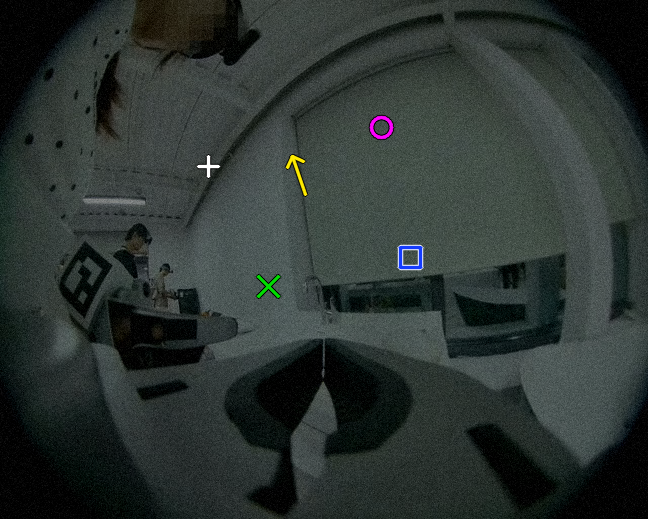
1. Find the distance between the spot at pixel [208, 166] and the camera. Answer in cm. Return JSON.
{"result_cm": 185.5}
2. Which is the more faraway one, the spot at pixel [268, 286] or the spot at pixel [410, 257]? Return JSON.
{"result": "spot at pixel [268, 286]"}
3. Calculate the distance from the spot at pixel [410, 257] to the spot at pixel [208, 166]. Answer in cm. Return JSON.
{"result_cm": 297.3}
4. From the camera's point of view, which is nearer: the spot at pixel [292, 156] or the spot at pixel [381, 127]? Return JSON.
{"result": "spot at pixel [381, 127]"}
